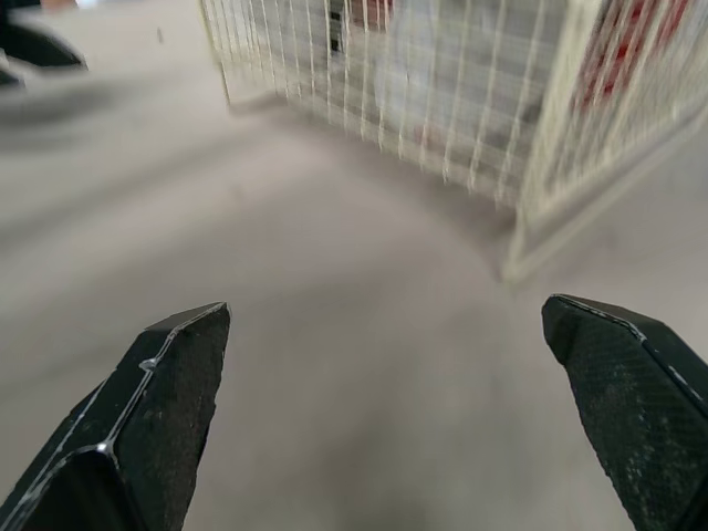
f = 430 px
Q1. What's the depth to the point at (x=407, y=496)? A rough figure will do.
A1. 0.12m

Q2. What distance is the point at (x=643, y=405) from the camera at? A rough figure will do.
A2. 0.07m

Q3. Checking: how far is the point at (x=407, y=496) from the point at (x=643, y=405)? A rough figure will do.
A3. 0.07m

